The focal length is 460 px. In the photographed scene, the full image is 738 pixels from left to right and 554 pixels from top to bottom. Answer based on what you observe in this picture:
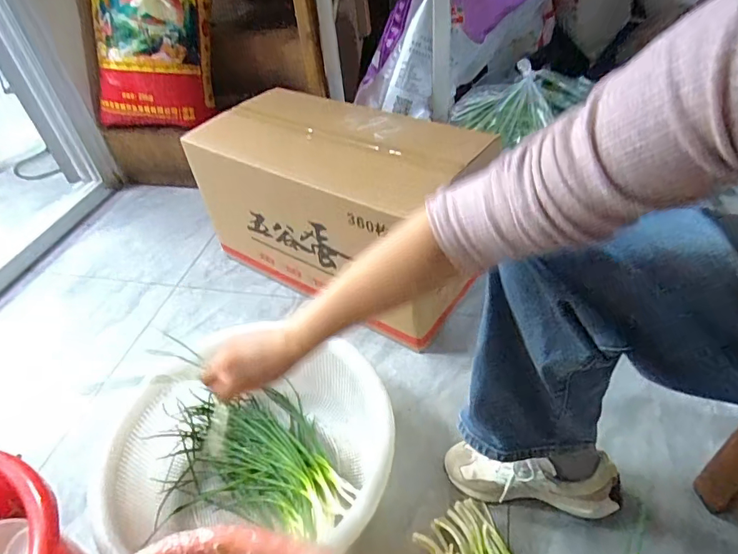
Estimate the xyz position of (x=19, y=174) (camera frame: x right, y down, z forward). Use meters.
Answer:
(-1.282, -0.376, 1.696)

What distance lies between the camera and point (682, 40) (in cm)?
22.9

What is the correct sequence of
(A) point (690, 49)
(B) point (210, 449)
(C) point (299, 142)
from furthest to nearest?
1. (C) point (299, 142)
2. (B) point (210, 449)
3. (A) point (690, 49)

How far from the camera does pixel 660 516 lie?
0.67 m

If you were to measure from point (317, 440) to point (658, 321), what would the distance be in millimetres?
580

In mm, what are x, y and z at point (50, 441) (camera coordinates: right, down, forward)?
(-670, 345, 980)

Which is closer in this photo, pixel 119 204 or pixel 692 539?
pixel 692 539

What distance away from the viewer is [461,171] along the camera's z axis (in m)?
0.79

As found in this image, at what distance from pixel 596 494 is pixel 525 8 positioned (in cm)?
100.5

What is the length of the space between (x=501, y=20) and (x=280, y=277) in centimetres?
77.7

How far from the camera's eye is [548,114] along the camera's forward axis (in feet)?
3.23

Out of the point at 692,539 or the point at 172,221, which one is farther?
the point at 172,221

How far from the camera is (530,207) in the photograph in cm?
30.9

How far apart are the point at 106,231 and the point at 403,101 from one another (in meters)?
0.90

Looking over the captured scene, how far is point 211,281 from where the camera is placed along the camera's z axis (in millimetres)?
1129

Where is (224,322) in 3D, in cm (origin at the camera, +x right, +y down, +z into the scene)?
(-32.2, 10.1, 103.1)

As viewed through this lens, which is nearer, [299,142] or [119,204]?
[299,142]

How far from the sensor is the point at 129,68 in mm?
1263

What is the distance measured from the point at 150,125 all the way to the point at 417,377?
1.07 meters

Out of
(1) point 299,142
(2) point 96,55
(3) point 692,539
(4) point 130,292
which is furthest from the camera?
(2) point 96,55

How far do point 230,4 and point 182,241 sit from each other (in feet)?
2.61

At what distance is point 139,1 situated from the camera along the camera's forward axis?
1200mm

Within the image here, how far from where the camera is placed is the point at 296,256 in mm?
980
